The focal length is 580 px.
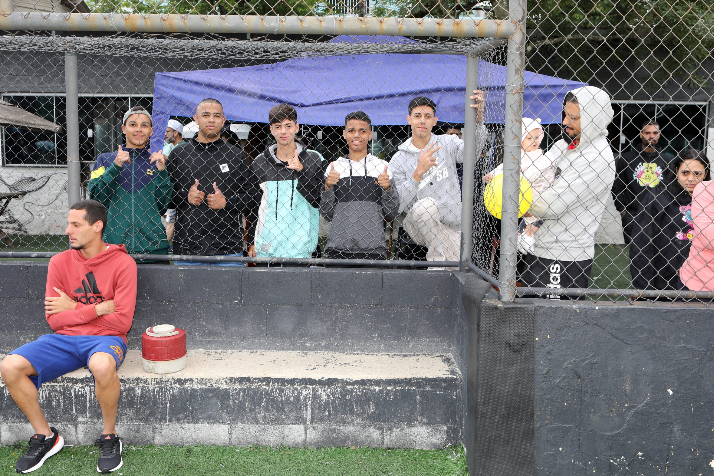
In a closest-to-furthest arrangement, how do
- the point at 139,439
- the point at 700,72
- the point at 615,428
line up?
the point at 615,428, the point at 139,439, the point at 700,72

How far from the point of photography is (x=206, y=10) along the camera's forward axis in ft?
36.2

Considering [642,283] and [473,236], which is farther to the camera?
[642,283]

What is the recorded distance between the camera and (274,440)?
3.26m

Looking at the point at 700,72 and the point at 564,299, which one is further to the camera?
the point at 700,72

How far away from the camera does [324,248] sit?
3968mm

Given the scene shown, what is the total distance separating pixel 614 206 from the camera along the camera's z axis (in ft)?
28.2

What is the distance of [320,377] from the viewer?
3246 millimetres

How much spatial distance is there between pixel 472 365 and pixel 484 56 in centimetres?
181

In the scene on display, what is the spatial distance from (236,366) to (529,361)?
5.43 ft

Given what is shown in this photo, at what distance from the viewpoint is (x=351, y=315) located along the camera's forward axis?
144 inches

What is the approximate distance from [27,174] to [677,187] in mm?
9780

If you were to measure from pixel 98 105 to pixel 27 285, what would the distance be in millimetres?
7094

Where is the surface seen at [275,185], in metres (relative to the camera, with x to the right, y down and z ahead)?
(-0.55, -0.35, 3.92)

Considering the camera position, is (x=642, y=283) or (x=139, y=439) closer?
(x=139, y=439)

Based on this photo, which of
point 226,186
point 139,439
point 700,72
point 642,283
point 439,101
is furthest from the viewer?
point 700,72

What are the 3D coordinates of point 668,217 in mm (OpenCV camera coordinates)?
(2422, -163, 4571)

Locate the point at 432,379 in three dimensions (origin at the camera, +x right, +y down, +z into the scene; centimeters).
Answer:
(42, 78, 322)

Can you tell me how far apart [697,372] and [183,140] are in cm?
355

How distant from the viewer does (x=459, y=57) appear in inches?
249

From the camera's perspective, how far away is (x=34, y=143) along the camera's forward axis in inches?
393

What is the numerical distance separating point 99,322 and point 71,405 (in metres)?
0.47

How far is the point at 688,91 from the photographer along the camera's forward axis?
9.01 metres
